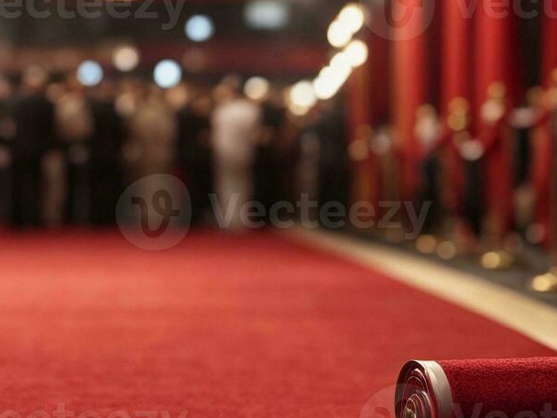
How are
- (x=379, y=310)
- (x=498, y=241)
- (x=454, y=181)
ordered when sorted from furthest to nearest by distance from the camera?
(x=454, y=181)
(x=498, y=241)
(x=379, y=310)

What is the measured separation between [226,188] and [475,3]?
382 cm

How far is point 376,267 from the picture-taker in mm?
7478

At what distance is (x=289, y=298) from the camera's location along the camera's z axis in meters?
5.43

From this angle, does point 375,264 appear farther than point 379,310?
Yes

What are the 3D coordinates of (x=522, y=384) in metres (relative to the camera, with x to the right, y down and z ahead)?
(0.40, 0.29, 2.16)

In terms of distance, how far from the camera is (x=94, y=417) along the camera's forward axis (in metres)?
2.61

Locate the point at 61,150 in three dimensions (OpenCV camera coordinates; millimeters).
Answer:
(-2101, -570, 12004)

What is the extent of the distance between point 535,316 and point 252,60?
20.0 m

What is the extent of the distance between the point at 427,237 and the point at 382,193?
4.68 meters

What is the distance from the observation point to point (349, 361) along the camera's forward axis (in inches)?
140

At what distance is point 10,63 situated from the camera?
831 inches

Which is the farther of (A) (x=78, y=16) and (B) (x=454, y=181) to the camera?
(A) (x=78, y=16)

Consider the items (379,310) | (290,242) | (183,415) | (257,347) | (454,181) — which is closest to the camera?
(183,415)

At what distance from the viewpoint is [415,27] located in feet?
43.2

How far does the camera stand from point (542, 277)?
19.3 ft

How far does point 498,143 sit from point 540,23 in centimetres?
225

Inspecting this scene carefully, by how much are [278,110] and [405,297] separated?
780cm

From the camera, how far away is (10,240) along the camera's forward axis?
1017 centimetres

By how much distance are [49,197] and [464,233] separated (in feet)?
16.3

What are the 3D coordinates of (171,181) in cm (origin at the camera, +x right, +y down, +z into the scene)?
(-112, -29, 1313)

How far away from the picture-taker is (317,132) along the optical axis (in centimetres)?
1419

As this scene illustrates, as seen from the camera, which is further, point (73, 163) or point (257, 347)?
point (73, 163)
